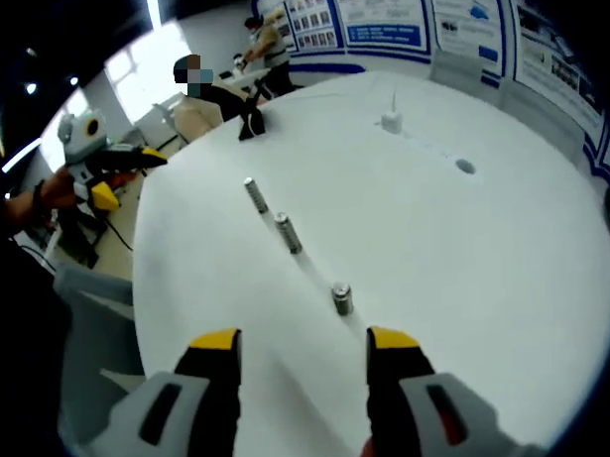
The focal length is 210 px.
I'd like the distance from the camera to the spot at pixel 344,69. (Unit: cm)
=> 223.5
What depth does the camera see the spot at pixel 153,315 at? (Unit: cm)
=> 22.6
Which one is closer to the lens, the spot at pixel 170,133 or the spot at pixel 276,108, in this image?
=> spot at pixel 276,108
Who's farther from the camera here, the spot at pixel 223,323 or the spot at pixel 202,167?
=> spot at pixel 202,167
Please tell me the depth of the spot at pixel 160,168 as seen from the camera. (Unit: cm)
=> 57.1
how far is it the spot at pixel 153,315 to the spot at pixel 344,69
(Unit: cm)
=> 317.1
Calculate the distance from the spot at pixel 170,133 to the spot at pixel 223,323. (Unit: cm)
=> 457.9
